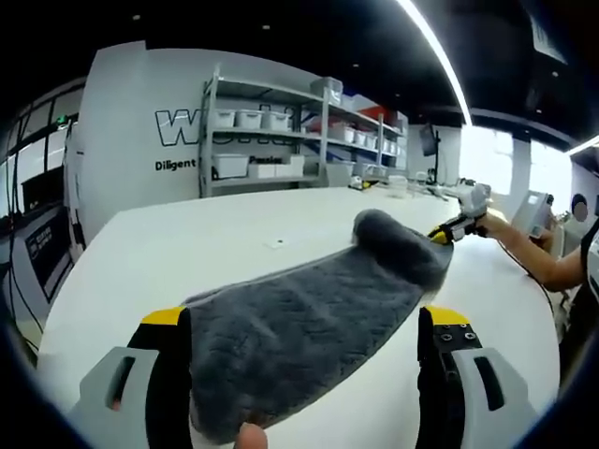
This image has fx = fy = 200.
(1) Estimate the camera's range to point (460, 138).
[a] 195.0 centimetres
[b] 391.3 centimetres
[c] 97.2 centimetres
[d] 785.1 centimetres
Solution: [b]
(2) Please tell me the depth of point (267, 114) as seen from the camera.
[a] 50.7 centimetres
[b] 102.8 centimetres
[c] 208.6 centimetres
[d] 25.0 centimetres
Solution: [c]
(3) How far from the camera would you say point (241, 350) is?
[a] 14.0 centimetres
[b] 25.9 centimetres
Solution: [a]
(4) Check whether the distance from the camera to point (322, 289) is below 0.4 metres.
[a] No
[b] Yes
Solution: [b]
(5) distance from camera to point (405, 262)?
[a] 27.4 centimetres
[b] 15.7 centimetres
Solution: [a]
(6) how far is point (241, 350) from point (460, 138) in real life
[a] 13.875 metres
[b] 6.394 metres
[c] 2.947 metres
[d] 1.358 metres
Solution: [b]
